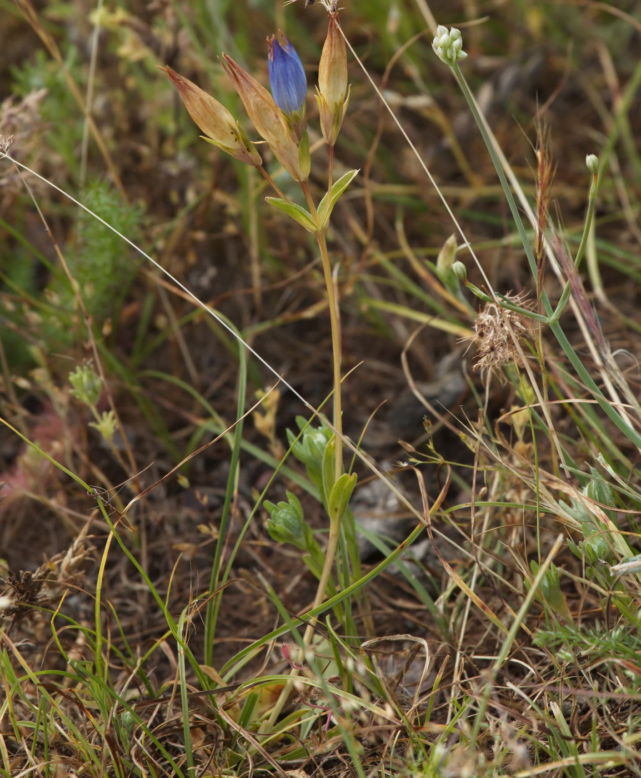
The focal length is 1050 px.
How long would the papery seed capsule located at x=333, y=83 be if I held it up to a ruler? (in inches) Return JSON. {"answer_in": 1.2}
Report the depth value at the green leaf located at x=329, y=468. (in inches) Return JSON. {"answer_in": 10.3}
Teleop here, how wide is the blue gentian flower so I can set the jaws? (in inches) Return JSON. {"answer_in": 0.3}
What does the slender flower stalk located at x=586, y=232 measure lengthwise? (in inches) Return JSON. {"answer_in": 1.5}
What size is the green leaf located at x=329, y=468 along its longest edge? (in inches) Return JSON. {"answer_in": 0.7}
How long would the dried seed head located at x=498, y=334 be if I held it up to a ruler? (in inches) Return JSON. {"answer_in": 0.8}
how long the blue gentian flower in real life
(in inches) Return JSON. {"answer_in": 0.9}
